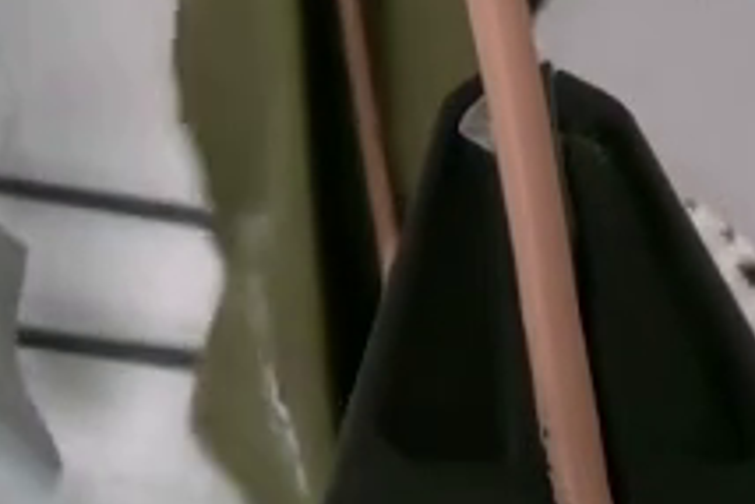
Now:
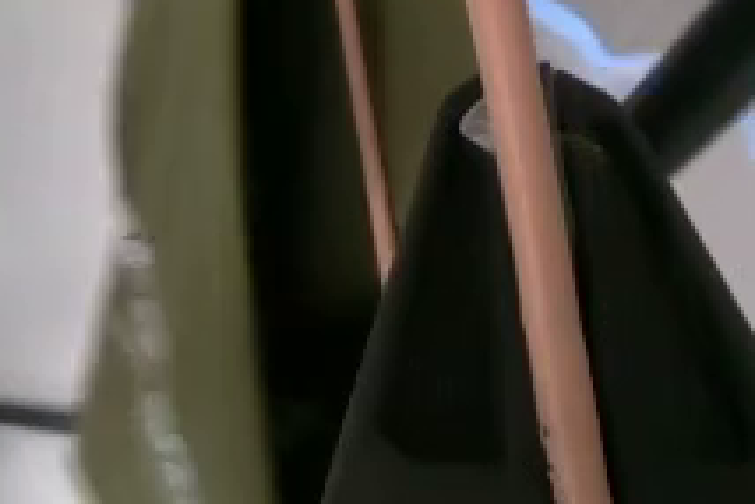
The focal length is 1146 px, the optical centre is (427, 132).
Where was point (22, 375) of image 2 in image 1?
[71, 161]
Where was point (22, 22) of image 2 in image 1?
out of view
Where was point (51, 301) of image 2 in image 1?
[92, 97]
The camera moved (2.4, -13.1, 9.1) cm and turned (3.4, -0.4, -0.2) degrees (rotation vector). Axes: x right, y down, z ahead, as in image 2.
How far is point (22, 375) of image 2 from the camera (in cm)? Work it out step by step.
Same point in image 1: (71, 161)
Lens distortion: small
Corrected for the turn = (71, 161) rotated by (-3.4, 0.4, 0.2) degrees = (78, 228)
Shift in y = 228 - 375 = -147 px
Pixels from centre = 228 - 132 = 96 px
Depth = (focal length * move down - pixels from centre * move ahead) / shift = (1146 * (-13.1) - 96 * 9.1) / (-147) = (-15012.6 - 873.6) / (-147) = -15886.2 / (-147) = 108.1 cm
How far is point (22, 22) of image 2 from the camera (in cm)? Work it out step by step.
Same point in image 1: out of view, so can't triangulate
Depth ≈ 122.4 cm
